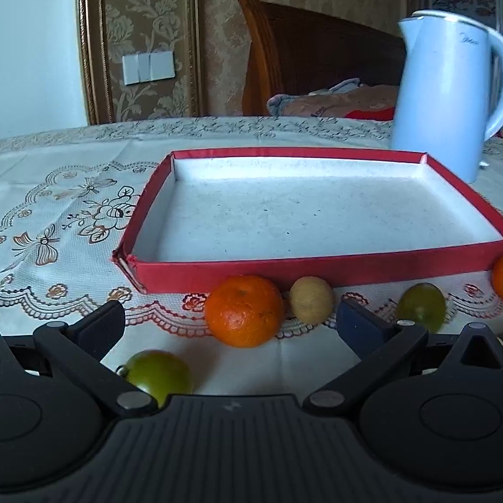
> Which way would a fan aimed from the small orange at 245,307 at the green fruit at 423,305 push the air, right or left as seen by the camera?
right
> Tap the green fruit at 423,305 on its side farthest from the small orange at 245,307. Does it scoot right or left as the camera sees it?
left
